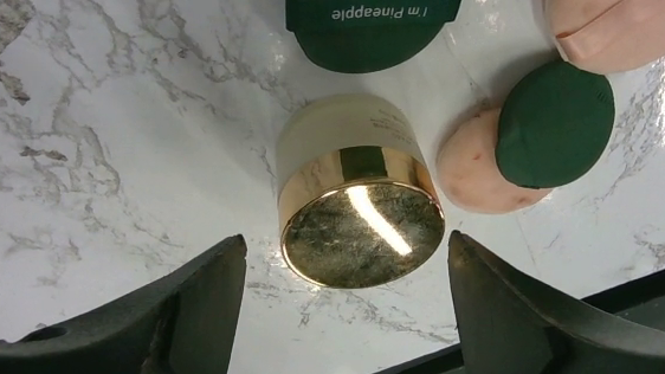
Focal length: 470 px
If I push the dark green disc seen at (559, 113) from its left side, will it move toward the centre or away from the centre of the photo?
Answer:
away from the centre
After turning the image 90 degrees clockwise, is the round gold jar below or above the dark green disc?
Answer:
above
